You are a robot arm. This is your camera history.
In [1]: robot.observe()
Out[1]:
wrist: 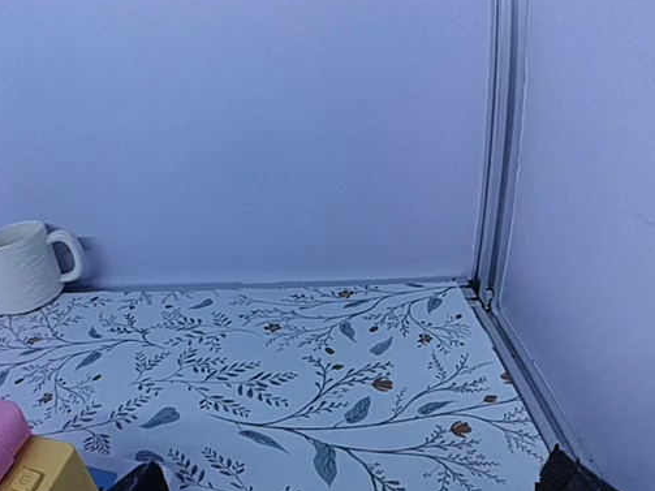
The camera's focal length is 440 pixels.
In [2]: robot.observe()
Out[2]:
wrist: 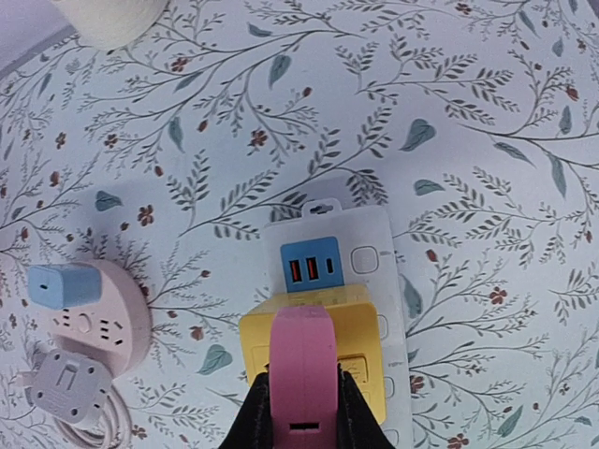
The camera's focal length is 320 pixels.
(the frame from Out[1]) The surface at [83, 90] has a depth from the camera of 43.5 cm.
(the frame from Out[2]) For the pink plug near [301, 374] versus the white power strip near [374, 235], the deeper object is the white power strip.
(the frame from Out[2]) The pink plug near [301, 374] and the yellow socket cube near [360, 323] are 5.5 cm apart.
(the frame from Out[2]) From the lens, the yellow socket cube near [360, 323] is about 12.8 cm away.
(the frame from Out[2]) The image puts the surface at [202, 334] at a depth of 22.4 cm.
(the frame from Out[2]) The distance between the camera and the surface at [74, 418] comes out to 15.7 cm.
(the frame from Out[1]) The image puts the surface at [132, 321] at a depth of 42.6 cm.
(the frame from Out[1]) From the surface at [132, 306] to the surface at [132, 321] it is 3.3 cm.
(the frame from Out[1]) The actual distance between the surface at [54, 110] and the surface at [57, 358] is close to 28.4 cm.
